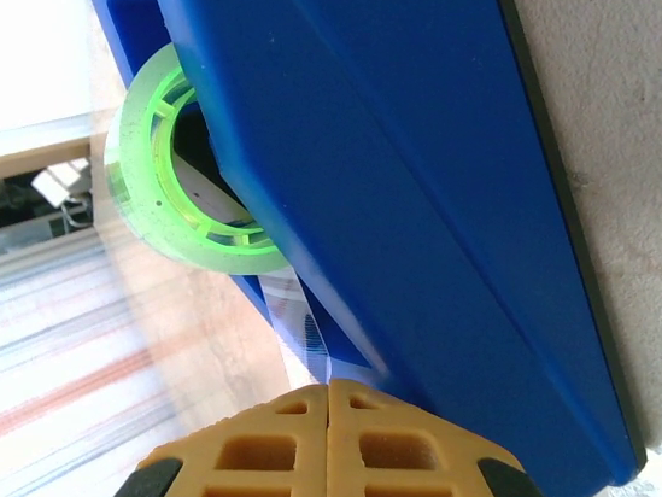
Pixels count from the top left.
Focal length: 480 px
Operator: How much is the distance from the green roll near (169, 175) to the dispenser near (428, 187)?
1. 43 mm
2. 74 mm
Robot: 1
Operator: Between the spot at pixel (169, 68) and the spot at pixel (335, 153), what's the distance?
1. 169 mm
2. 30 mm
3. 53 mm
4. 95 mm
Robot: 2
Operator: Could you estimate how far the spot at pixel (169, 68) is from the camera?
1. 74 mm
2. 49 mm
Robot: 1
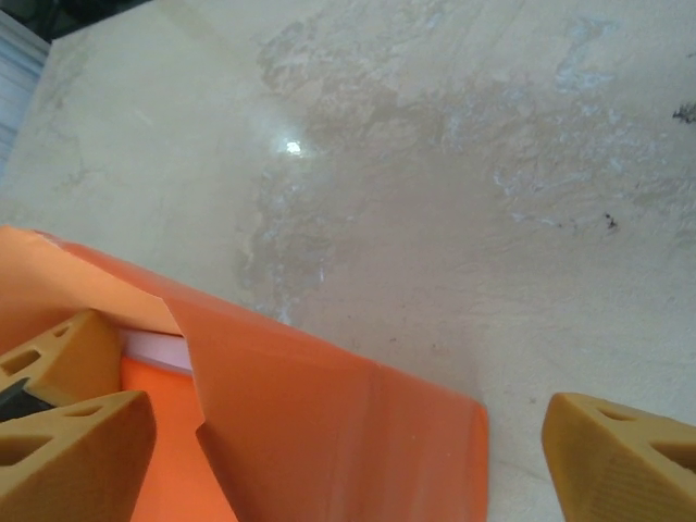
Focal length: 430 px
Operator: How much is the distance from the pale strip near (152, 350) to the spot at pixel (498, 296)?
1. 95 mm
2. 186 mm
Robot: 2
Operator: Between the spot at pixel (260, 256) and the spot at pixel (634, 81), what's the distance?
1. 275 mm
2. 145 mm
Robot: 1
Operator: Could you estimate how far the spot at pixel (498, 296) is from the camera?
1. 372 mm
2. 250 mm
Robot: 2
